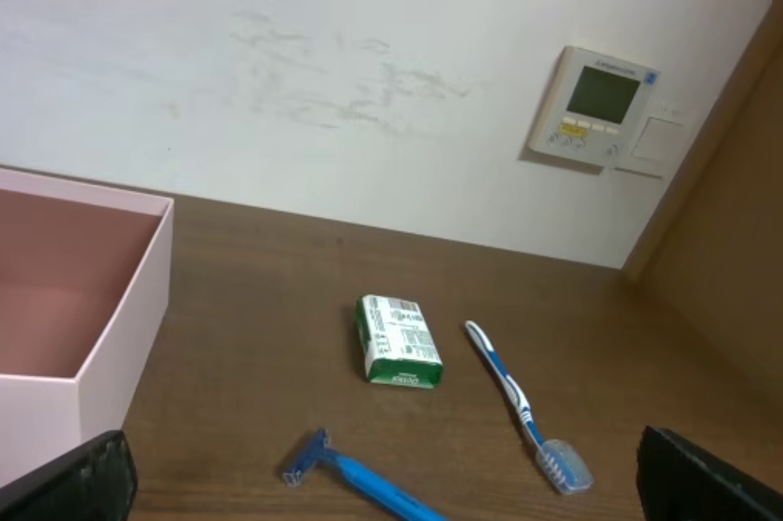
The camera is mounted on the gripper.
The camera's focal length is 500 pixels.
**the move, not forward, that aims the claw at the blue handle, in mm?**
left 7; down 155

**How far must you still advance to be level with the blue handle, in mm? Digits only.**
141

